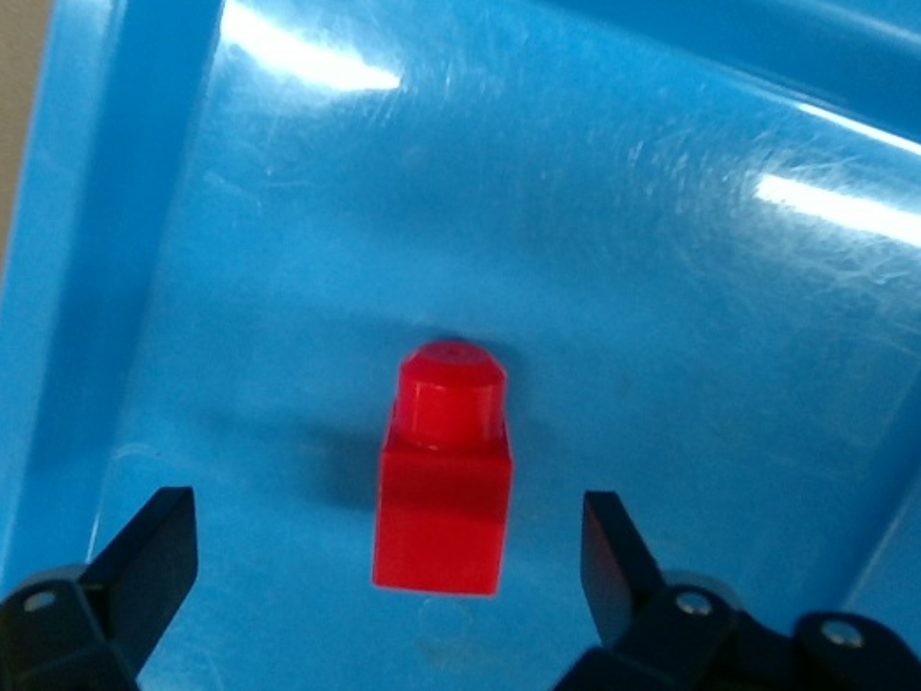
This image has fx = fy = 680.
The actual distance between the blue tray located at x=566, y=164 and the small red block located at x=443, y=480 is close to 8.2 cm.
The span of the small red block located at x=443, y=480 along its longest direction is 6.2 cm.
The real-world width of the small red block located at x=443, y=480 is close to 3.1 cm.
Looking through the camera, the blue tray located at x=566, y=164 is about 16.8 cm away.
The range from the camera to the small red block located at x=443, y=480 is 15.9 cm.
